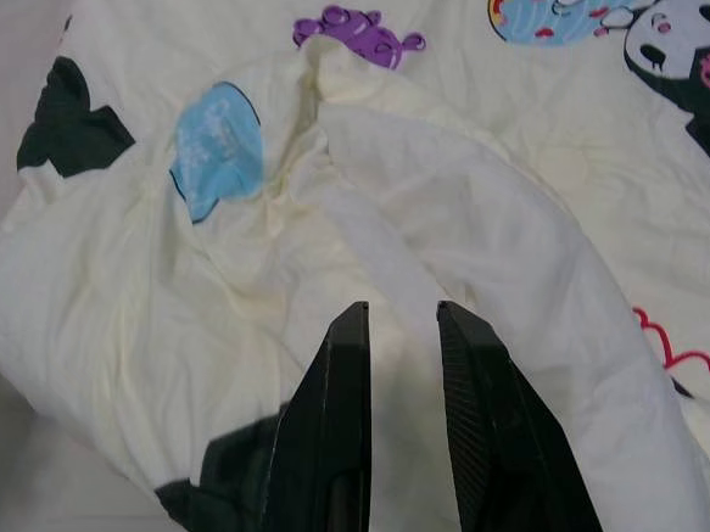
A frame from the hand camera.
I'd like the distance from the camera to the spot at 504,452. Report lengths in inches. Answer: about 2.7 inches
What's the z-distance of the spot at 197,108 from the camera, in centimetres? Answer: about 19.2 centimetres
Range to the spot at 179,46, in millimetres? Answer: about 272 millimetres
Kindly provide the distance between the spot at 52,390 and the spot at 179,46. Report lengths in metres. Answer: about 0.192 metres
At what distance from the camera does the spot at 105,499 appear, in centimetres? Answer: about 20.1 centimetres
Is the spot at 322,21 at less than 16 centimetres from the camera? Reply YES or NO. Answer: NO
